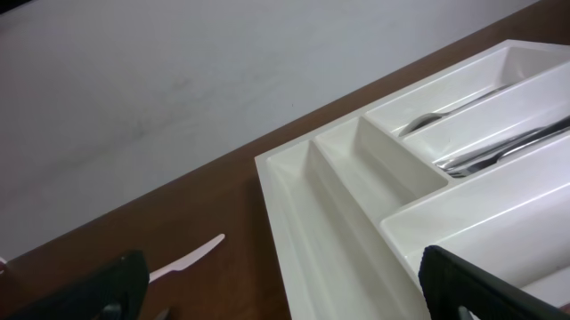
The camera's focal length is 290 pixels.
proximity winner the surface at column 492, row 133 vs the surface at column 117, row 231 ... surface at column 492, row 133
the surface at column 223, row 307 camera distance (inches) ... 12.1
the surface at column 190, row 53 depth from viewpoint (inches) ... 21.2
